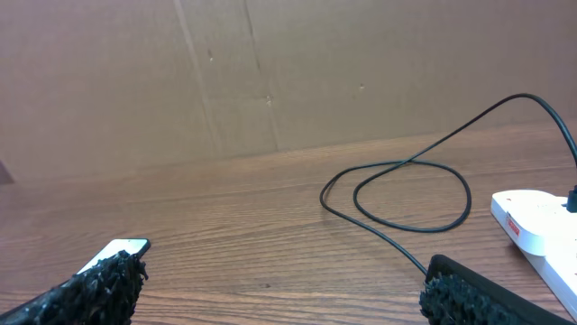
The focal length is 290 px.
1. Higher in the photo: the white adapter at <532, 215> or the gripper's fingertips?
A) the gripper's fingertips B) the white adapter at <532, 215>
B
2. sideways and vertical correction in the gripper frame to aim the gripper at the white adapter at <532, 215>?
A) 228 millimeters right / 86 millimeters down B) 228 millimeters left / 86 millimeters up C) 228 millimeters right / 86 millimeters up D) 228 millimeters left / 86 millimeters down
A
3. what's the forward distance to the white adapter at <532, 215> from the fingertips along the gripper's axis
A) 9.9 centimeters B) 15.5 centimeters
B
